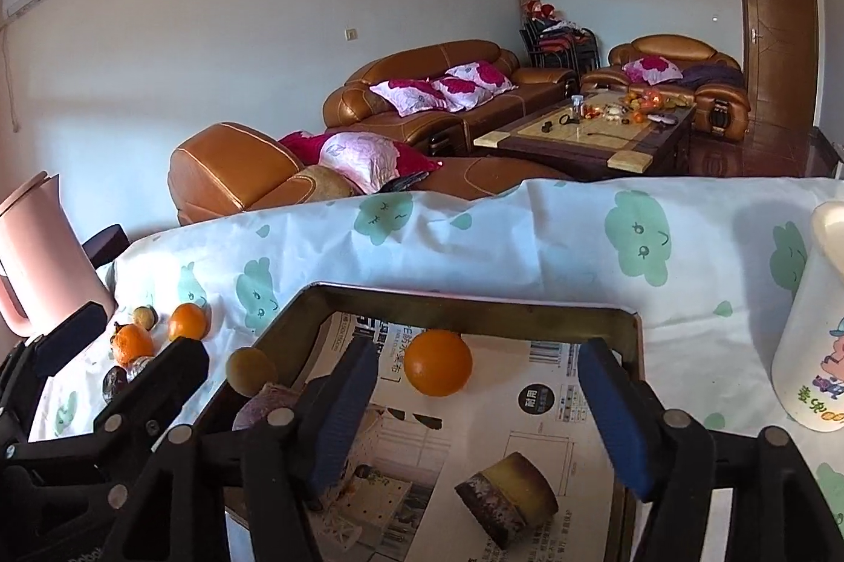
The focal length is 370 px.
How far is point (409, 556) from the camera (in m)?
0.12
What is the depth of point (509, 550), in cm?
11.6
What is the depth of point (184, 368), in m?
0.09
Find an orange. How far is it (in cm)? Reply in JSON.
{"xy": [436, 358], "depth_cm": 18.5}
